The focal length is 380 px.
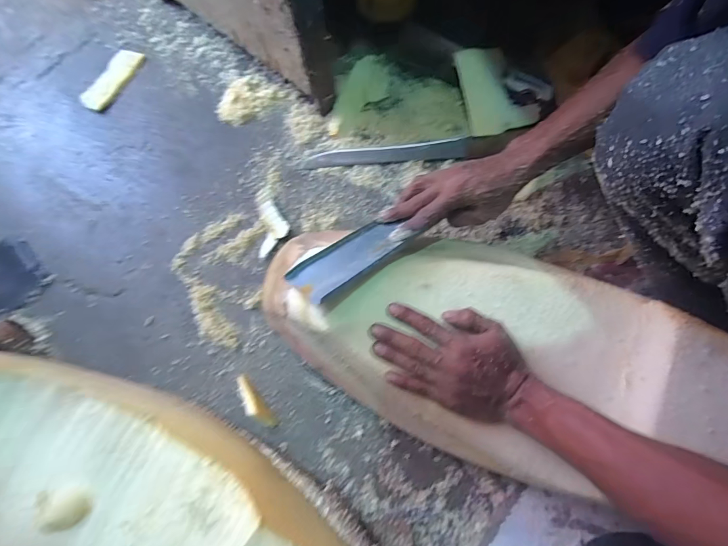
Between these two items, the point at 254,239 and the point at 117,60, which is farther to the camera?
the point at 117,60

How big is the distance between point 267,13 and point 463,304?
49.0 cm

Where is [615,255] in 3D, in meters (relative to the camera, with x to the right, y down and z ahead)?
(0.379, -0.026, 0.572)

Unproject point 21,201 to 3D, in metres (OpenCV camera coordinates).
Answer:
(-0.583, -0.122, 0.646)

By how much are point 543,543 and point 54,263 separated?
2.653 ft

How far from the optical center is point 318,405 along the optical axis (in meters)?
0.530

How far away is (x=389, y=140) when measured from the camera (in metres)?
0.664

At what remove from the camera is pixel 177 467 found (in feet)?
1.373

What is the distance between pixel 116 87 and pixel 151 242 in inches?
13.85

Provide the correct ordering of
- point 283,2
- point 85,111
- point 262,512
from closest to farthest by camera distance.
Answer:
point 262,512 → point 283,2 → point 85,111

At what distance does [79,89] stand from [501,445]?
0.946 m

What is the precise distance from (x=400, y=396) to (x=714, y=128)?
36.3cm

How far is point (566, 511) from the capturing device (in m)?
0.471

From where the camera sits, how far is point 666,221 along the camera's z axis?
29.3 centimetres

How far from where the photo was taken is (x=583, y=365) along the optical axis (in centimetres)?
42.4

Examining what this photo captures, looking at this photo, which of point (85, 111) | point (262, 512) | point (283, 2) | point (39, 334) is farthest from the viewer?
point (85, 111)

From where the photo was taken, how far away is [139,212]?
63.6 centimetres

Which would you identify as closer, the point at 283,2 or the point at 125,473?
the point at 125,473

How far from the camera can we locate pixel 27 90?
28.52 inches

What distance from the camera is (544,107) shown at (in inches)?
25.10

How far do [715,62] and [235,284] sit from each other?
0.564 meters

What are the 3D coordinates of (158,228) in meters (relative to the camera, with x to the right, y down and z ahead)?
(-0.337, -0.073, 0.622)

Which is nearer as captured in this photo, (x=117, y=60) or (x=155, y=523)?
(x=155, y=523)
